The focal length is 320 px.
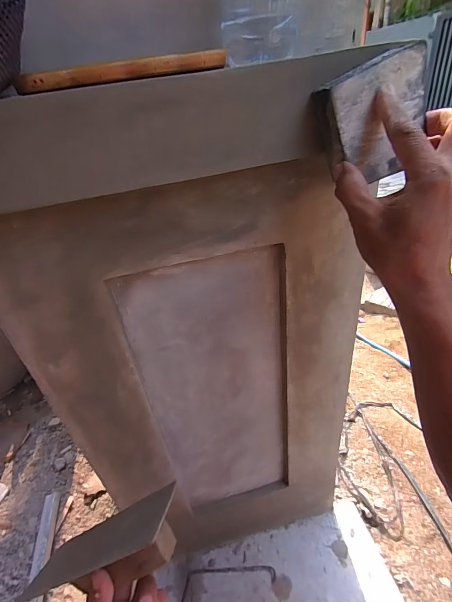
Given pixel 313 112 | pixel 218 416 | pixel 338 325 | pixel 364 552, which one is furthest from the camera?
pixel 364 552

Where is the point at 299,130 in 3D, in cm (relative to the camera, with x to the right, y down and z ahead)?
(6.2, -14.6, 27.5)

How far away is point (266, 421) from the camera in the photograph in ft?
1.78

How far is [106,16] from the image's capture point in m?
0.28

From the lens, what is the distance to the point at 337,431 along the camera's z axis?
1.913 ft

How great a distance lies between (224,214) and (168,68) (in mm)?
129

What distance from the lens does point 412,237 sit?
22.8cm

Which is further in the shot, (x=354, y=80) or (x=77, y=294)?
(x=77, y=294)

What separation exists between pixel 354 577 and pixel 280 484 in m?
0.22

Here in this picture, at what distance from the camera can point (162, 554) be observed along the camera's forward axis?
1.004ft

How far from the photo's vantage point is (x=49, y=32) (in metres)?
0.28

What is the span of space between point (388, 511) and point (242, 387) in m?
0.53

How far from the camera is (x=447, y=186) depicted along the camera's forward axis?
0.705ft

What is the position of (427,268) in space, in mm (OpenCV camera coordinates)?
(146, -23, 233)

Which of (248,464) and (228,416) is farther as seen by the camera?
(248,464)

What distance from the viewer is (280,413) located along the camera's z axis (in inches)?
21.39

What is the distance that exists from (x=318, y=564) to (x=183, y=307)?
63.1 centimetres

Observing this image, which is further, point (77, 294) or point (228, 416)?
point (228, 416)

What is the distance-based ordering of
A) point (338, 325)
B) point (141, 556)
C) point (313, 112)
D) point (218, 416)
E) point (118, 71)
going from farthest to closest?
point (218, 416) > point (338, 325) > point (141, 556) > point (313, 112) > point (118, 71)

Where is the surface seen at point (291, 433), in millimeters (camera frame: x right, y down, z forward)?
(112, 226, 549)

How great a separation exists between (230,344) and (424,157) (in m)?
0.29

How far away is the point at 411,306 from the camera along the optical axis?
0.25m

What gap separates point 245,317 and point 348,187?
21.0cm
